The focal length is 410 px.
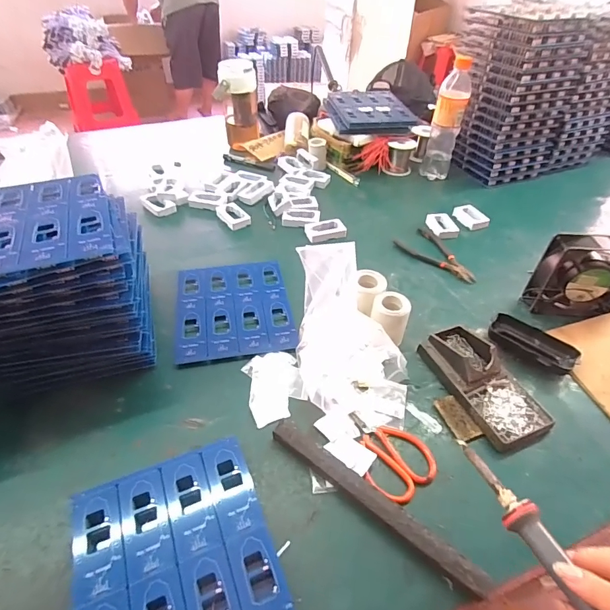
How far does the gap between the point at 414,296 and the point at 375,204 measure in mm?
286

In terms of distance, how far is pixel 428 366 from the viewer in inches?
20.81

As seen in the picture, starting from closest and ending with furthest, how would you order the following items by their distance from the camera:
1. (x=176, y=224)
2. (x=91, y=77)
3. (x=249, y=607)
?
(x=249, y=607), (x=176, y=224), (x=91, y=77)

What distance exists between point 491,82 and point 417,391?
2.253 ft

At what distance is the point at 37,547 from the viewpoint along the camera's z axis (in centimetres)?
37.7

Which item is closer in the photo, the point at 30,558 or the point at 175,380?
the point at 30,558

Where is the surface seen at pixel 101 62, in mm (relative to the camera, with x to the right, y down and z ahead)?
(-1173, -1402, 2343)

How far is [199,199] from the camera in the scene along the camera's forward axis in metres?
0.798

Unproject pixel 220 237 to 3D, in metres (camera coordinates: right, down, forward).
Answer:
(-0.152, -0.121, 0.734)

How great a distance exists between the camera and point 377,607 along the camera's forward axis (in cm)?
34.8

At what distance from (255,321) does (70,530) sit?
1.008ft

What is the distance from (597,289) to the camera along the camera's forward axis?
1.891 ft

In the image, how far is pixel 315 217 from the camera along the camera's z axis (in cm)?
76.1

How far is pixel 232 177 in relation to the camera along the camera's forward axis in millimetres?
864

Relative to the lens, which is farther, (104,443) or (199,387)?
(199,387)

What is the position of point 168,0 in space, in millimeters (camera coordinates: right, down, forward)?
(-756, -1686, 2248)

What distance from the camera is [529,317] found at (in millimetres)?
603

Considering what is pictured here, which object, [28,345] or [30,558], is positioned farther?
[28,345]

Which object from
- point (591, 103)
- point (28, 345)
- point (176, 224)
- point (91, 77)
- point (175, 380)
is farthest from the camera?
point (91, 77)

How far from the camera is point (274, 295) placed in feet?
2.000

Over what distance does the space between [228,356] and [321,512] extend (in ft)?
0.734

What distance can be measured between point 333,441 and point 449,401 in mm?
150

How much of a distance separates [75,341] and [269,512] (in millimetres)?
284
